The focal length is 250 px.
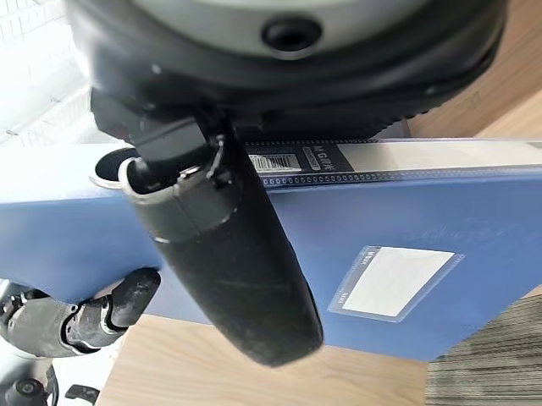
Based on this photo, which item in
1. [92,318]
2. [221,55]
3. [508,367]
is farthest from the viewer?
[508,367]

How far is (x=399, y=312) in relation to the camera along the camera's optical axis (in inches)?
7.44

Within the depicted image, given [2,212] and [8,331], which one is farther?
[8,331]

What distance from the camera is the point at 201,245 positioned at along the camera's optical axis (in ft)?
0.205

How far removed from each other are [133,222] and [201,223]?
0.252 ft

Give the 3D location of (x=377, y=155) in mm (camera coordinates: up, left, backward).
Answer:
(25, -48, -114)

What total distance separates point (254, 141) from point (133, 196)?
0.072m

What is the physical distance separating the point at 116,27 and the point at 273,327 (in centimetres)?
7.8

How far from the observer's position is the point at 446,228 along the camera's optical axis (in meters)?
0.127

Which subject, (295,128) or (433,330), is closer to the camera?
(295,128)

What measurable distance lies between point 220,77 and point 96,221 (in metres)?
0.110

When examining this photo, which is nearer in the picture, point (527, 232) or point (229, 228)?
point (229, 228)

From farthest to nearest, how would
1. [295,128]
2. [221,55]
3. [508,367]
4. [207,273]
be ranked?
[508,367] → [295,128] → [207,273] → [221,55]

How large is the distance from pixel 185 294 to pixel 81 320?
0.230 feet

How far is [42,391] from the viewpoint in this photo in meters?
0.210

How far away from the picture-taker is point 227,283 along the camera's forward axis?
0.067m

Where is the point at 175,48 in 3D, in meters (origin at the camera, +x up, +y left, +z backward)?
(0.027, 0.016, -0.043)

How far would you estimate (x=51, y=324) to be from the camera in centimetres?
17.6

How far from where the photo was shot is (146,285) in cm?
15.2

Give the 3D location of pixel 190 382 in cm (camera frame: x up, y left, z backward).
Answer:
(-26.0, 12.1, -38.3)

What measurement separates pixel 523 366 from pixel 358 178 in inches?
23.00

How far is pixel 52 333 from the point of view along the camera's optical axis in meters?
0.175

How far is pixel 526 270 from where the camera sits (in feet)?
0.514
